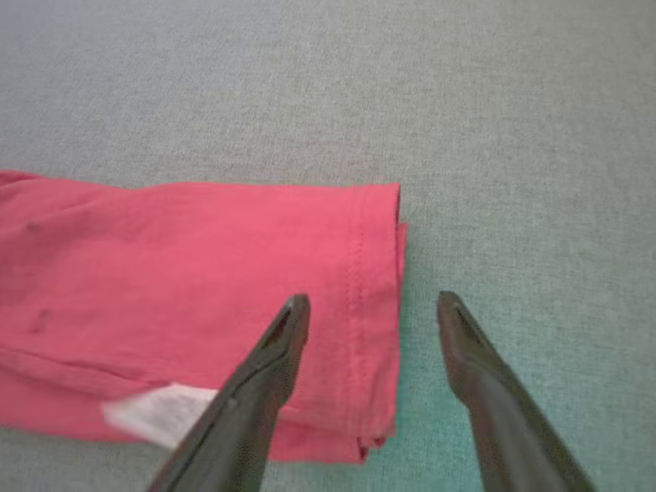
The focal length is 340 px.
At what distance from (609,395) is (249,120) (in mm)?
220

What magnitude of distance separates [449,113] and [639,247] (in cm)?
11.6

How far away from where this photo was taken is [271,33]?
24.7 centimetres

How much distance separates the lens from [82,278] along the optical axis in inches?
5.80

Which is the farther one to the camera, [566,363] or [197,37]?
[197,37]

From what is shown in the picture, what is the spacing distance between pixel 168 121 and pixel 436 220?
0.169 meters

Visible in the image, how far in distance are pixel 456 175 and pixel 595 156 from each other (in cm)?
7.6

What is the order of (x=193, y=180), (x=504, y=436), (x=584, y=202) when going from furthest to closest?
(x=193, y=180), (x=584, y=202), (x=504, y=436)

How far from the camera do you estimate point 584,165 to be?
16.2 cm

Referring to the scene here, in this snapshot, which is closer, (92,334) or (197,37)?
(92,334)

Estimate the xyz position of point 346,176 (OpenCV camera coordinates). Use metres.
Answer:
(0.010, -0.036, 0.176)

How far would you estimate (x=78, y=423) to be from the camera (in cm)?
13.7

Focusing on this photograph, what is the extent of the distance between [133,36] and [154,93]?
0.279 ft

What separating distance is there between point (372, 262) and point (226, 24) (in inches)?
9.63

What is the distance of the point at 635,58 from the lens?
19.6cm

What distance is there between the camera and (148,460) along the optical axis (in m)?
0.145

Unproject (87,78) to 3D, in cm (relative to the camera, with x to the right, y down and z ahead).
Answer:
(-16.9, -11.8, 25.3)

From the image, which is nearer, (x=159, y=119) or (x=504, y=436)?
(x=504, y=436)

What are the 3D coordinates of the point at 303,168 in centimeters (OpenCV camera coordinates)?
(-1.2, -4.1, 18.3)

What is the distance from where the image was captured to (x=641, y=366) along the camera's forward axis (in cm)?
12.0

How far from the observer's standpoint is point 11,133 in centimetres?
23.7

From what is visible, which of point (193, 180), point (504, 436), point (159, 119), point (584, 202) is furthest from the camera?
point (159, 119)

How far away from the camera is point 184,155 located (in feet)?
0.655
